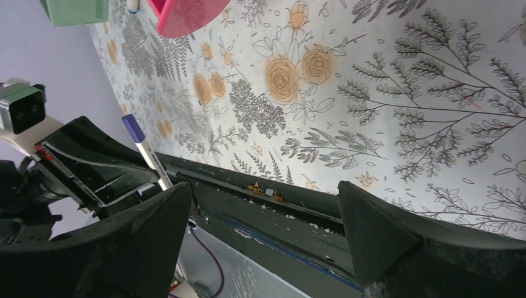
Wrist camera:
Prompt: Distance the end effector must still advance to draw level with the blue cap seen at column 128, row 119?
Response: 12.5 cm

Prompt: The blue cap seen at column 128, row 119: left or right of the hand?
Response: left

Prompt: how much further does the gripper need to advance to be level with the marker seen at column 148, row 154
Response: 11.1 cm

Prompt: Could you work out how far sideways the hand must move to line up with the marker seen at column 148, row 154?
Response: 13.2 cm left

